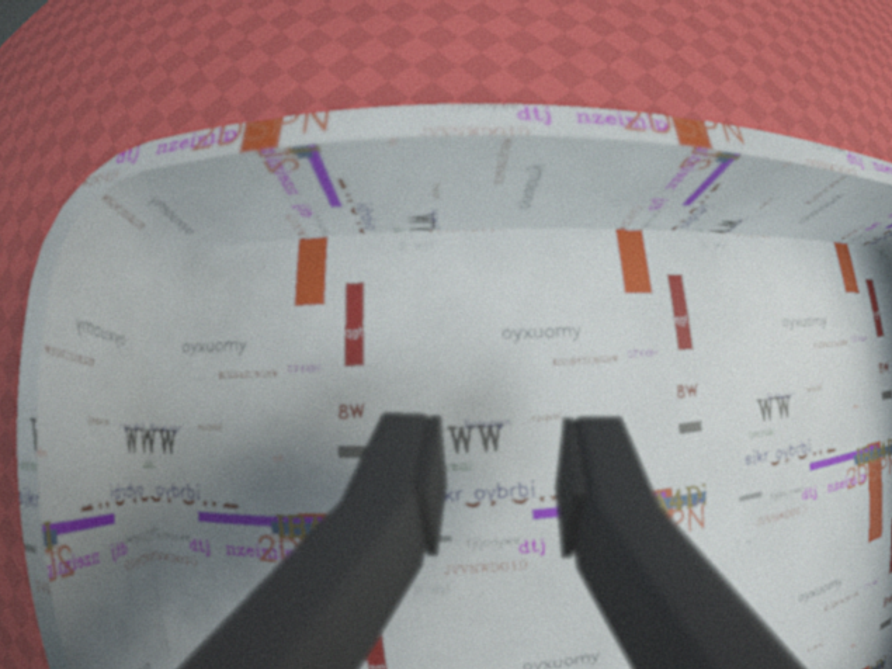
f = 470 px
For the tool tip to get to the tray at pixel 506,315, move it 0cm right, 1cm up and 4cm forward.
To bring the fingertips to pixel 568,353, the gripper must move 2cm right, 0cm up and 4cm forward.
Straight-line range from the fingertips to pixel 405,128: 6cm.
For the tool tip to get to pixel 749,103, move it 10cm right, 7cm up and 11cm forward.
